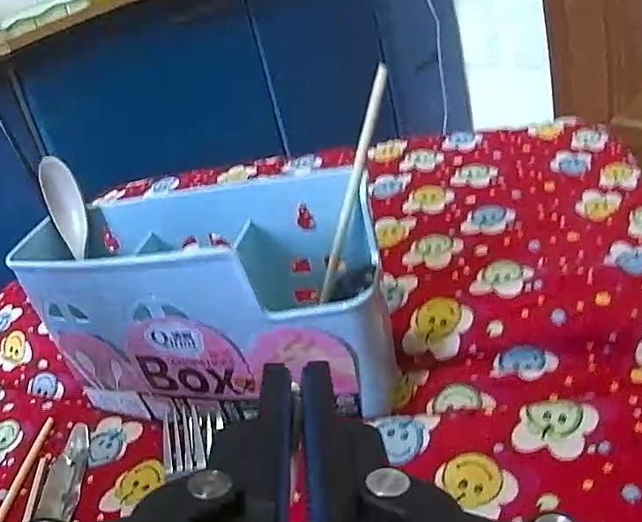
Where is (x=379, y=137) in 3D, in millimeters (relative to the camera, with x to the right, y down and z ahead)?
(152, -313, 1357)

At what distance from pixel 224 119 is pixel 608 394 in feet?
2.930

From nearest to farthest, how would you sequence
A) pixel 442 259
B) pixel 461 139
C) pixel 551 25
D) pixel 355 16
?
pixel 442 259, pixel 461 139, pixel 355 16, pixel 551 25

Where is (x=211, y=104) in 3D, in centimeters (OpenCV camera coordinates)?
(-20.3, -29.1, 96.5)

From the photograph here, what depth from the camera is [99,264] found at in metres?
0.234

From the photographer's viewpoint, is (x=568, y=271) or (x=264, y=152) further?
(x=264, y=152)

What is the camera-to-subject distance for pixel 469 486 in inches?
8.40

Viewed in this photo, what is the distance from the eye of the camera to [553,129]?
0.487 metres

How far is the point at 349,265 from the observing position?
11.28 inches

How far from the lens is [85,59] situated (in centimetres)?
76.2

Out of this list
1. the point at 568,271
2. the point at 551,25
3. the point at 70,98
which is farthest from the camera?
the point at 551,25

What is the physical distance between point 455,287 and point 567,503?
0.520 ft

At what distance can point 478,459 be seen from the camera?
0.732 ft

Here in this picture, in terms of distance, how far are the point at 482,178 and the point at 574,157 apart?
9.1cm

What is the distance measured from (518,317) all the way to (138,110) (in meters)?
0.761

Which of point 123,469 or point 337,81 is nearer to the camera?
point 123,469

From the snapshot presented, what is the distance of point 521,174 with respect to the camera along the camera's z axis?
0.430 meters

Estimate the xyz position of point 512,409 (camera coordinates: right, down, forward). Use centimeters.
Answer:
(9.2, 7.1, 24.0)

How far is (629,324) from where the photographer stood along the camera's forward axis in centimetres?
26.9

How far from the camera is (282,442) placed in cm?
9.5

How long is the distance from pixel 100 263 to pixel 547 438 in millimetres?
219

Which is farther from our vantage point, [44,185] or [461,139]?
[461,139]

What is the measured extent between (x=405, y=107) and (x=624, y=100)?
62.5 centimetres
